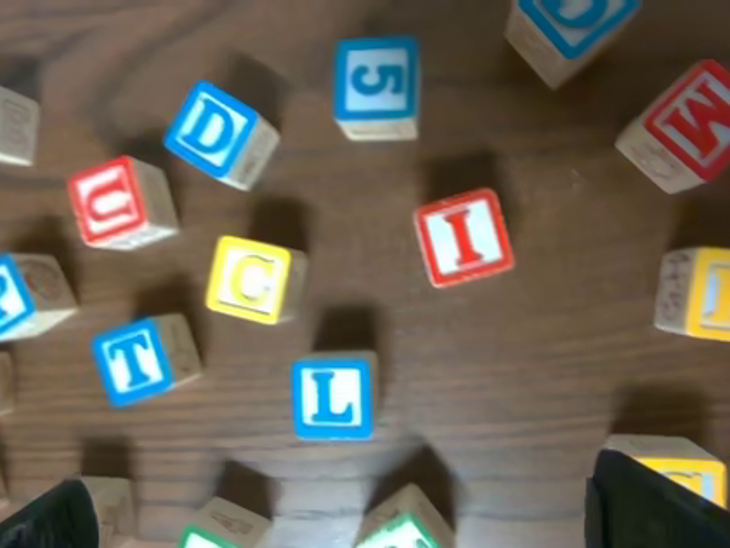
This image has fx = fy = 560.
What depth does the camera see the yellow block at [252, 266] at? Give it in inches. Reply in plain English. It's about 8.6 in away.
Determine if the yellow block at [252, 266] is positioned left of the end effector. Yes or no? yes
